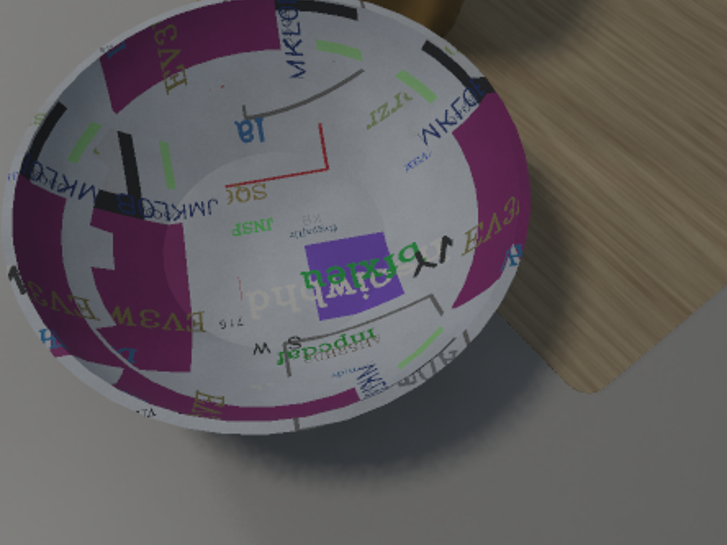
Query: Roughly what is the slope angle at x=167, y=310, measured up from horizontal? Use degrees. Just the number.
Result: 40
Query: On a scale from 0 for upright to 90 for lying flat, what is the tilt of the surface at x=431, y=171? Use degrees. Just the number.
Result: 45
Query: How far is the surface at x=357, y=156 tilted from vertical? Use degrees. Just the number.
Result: 50
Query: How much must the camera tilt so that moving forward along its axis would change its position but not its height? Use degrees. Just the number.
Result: 63
